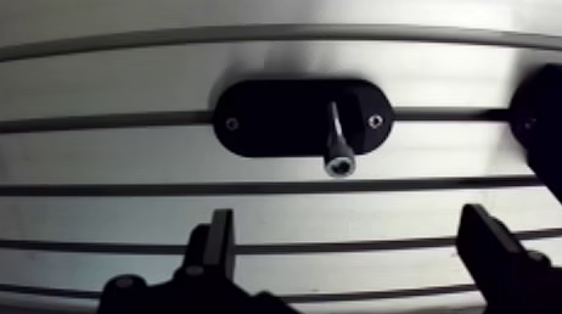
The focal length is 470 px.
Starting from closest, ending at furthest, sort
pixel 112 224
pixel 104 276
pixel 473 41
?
pixel 473 41
pixel 112 224
pixel 104 276

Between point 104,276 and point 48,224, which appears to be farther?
point 104,276

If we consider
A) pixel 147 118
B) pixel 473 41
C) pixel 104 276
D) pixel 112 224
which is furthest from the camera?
pixel 104 276

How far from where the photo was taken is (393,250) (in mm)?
325

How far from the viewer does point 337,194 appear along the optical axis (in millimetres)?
301

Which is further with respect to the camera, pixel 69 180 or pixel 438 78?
pixel 69 180

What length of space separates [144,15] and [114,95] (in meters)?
0.053

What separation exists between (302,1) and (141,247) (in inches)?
8.05

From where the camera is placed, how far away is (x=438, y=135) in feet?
0.927

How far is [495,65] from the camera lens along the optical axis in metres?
0.261

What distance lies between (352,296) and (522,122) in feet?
0.596

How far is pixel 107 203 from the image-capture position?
0.302 metres

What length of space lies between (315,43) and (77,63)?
5.51 inches

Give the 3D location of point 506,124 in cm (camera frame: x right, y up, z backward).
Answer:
(14.7, 2.1, -27.9)

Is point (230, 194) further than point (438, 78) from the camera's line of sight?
Yes

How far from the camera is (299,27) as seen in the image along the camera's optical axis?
0.841 feet

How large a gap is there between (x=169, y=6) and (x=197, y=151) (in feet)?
0.297

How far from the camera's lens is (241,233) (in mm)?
314

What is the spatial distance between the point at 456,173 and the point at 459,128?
0.107ft

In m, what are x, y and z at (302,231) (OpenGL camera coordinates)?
(0.014, -0.051, -0.314)

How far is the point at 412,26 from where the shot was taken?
25.7 centimetres

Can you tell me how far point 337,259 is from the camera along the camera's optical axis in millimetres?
327

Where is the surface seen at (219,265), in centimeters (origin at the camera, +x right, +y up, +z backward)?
(-1.7, -3.1, -12.9)
